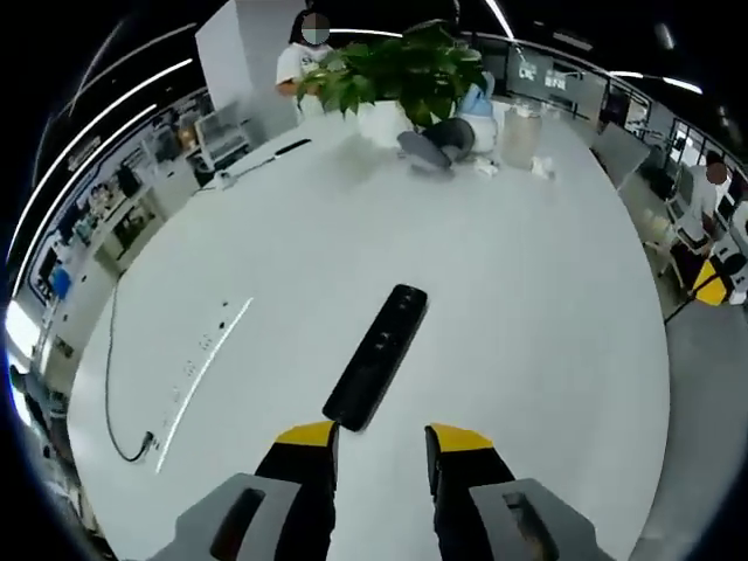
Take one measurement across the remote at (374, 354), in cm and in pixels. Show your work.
Real size ≈ 4.1 cm
Edges: (359, 346), (398, 367)
Size in pixels = √((398 − 359)² + (367 − 346)²) = 44 px
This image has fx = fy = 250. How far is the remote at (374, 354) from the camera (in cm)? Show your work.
Distance from the camera = focal length × real size / size in pixels = 250 × 4.1 / 44 = 23.3 cm
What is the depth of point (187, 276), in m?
0.338
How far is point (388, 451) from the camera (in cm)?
18.1
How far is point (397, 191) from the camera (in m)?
0.384
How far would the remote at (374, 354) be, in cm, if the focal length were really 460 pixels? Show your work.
Distance from the camera = focal length × real size / size in pixels = 460 × 4.1 / 44 = 42.9 cm
